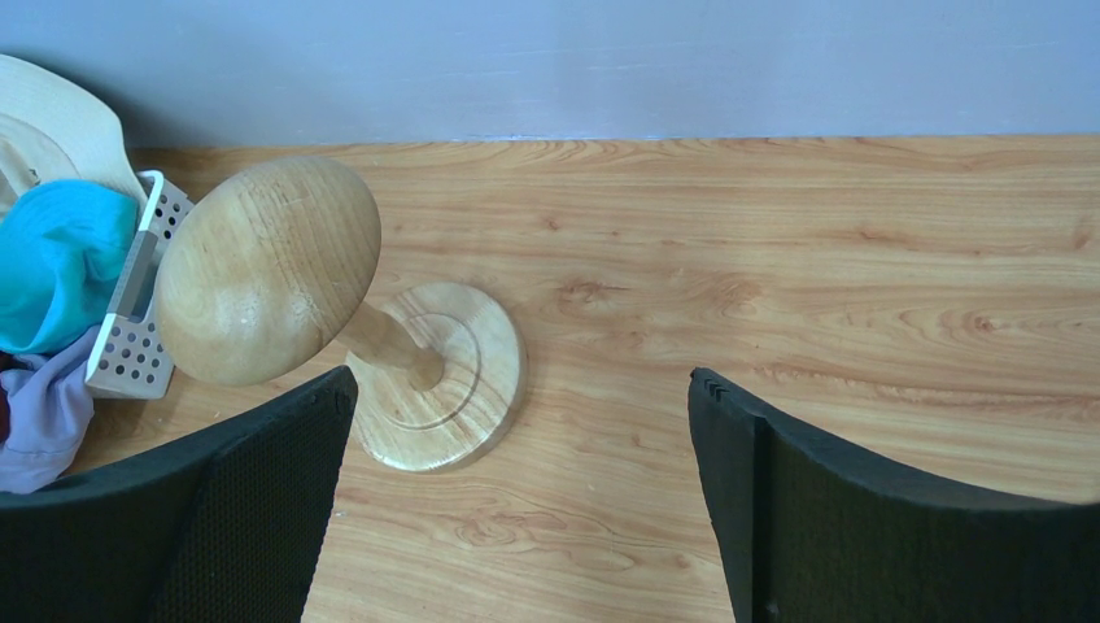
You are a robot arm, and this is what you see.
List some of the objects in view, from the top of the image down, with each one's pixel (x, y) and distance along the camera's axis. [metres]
cream hat: [52, 129]; 0.536 m
wooden hat stand: [276, 264]; 0.242 m
white plastic basket: [127, 360]; 0.483 m
purple cloth: [51, 405]; 0.437 m

